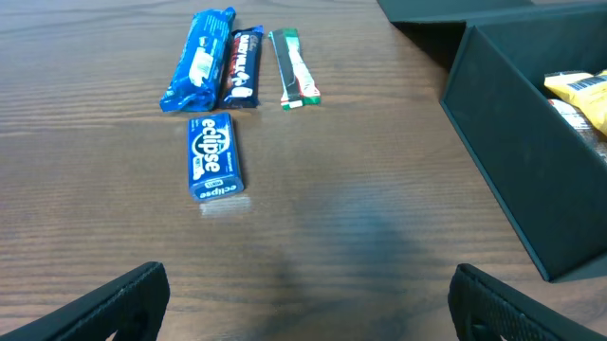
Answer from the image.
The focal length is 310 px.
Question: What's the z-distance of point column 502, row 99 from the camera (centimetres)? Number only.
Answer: 21.4

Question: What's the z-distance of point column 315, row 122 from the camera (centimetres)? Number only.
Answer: 29.6

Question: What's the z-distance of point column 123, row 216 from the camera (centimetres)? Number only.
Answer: 24.3

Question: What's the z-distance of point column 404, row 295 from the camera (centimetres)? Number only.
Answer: 19.7

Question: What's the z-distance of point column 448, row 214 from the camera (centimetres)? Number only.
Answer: 23.0

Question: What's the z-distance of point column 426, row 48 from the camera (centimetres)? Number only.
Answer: 36.1

